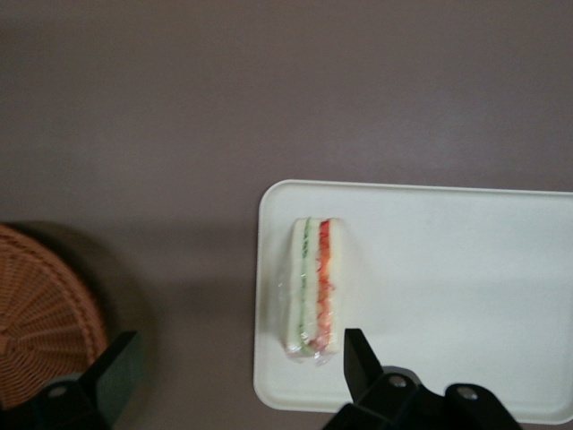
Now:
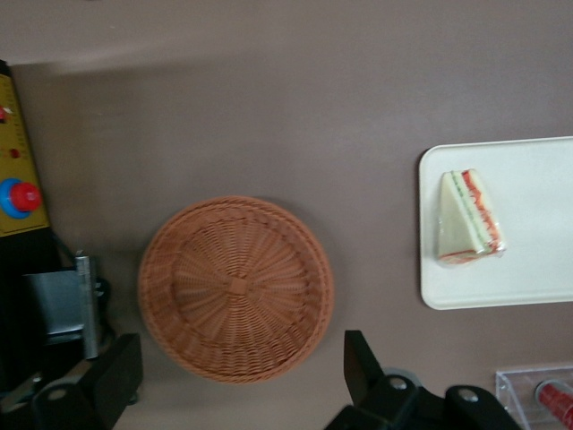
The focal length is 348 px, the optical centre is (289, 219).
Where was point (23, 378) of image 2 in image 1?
out of view
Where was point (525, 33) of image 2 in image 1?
[424, 38]
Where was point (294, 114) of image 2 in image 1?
[96, 112]
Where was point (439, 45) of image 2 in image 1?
[304, 39]
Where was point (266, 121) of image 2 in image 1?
[57, 117]
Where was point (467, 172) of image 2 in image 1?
[328, 222]
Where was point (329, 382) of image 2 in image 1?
out of view
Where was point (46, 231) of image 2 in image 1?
out of view
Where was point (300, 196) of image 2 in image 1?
[97, 226]
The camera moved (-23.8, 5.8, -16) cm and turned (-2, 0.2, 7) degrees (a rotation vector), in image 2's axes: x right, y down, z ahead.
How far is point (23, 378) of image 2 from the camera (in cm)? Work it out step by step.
Match in image 1: out of view, so can't triangulate
Estimated depth ≈ 45.8 cm
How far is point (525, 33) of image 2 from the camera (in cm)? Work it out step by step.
Match in image 1: (424, 38)
Lens distortion: small
Without the rotation = (424, 38) rotated by (2, -0.2, -7) degrees = (401, 7)
Disparity in x = 401 − 525 = -124 px
Pixels from centre = 401 − 289 = 112 px
Depth = (focal length × move right − pixels from centre × move ahead) ÷ disparity = (348 × (-23.8) − 112 × (-16)) ÷ (-124) = (-8282.4 − (-1792)) ÷ (-124) = -6490.4 ÷ (-124) = 52.3 cm
